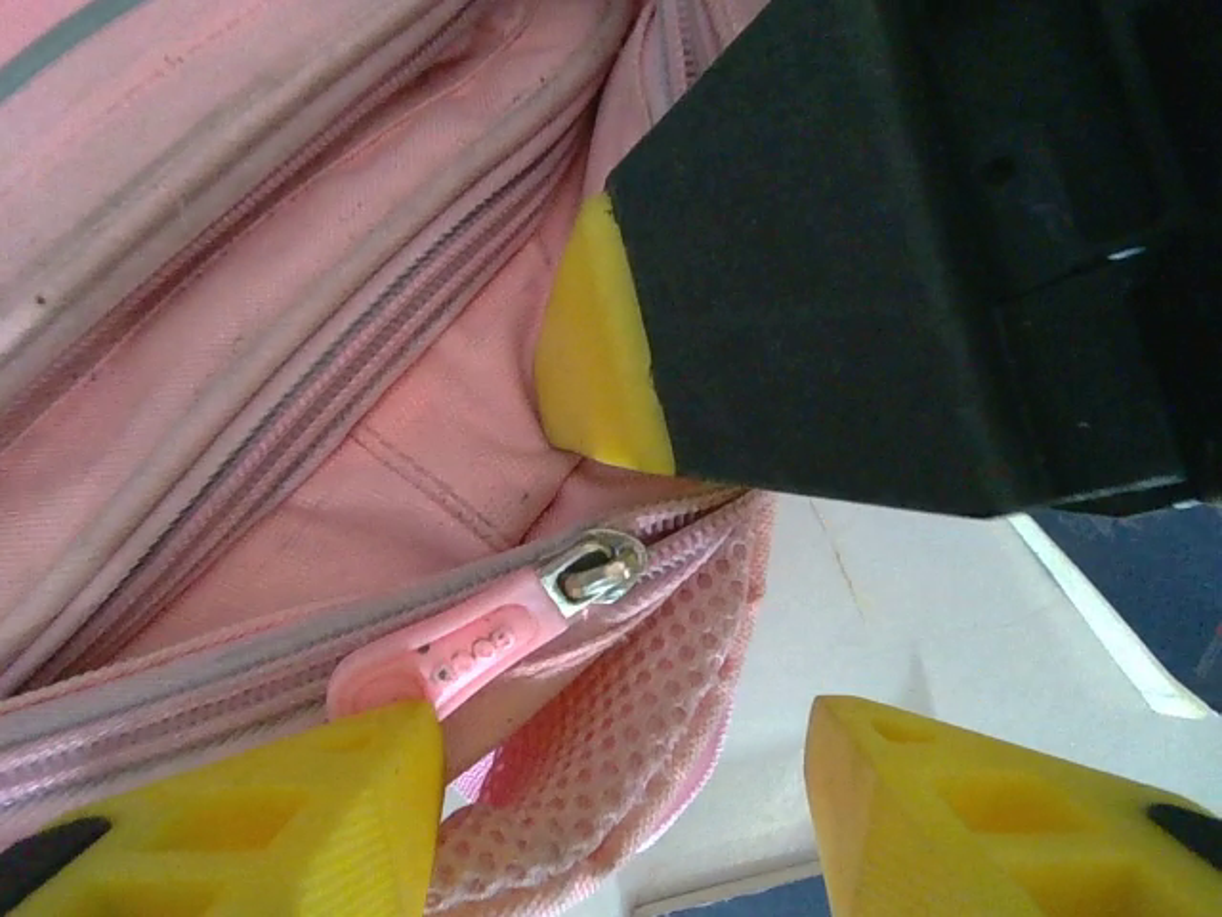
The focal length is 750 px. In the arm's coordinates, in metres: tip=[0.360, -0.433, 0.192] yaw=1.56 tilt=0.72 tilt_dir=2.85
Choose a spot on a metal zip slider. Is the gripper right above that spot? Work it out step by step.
Metal zip slider: pixel (596, 570)
Going straight down, the gripper lands at: (624, 737)
Offset right in the picture ≈ -0.004 m
Offset up in the picture ≈ 0.020 m
Picture right, in the arm's axes = (cos(yaw), sin(yaw)) = (cos(1.56), sin(1.56)) = (0.011, 1.000)
Picture up, in the arm's axes = (-sin(yaw), cos(yaw)) = (-1.000, 0.011)
Move = offset right × picture right + offset up × picture up = -0.004 × (0.011, 1.000) + 0.020 × (-1.000, 0.011) = (-0.020, -0.004) m
New position = tip + move = (0.360, -0.433) + (-0.020, -0.004) = (0.340, -0.437) m
Length of the move = √((-0.020)² + (-0.004)²) = 0.02040 m
Lined up (within 0.02 m)? 0.02040 ≥ 0.02, so no
